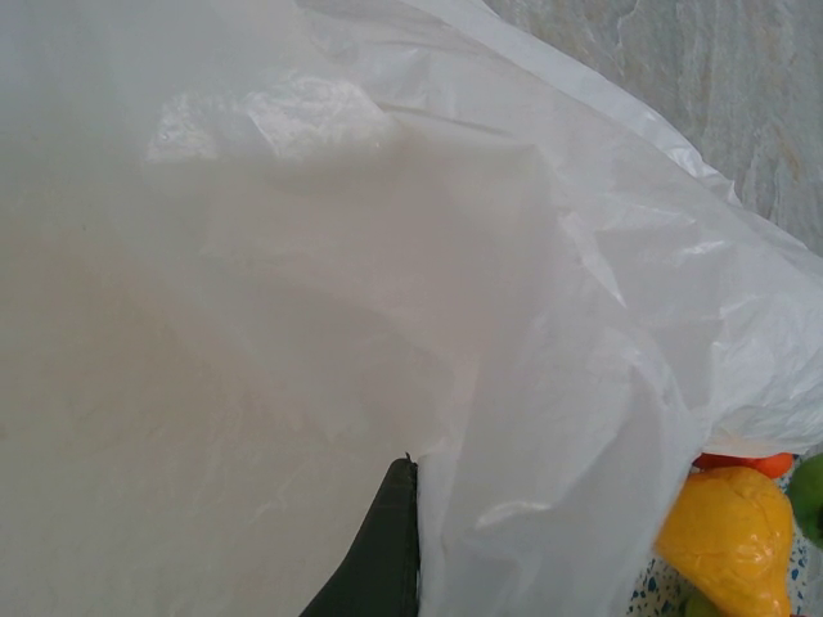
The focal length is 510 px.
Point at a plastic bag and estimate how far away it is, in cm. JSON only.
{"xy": [318, 241], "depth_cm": 23.5}
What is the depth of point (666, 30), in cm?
37.6
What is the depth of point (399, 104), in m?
0.24
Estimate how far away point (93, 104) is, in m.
0.20
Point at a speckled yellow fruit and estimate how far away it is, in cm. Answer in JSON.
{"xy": [727, 527], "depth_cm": 24.2}
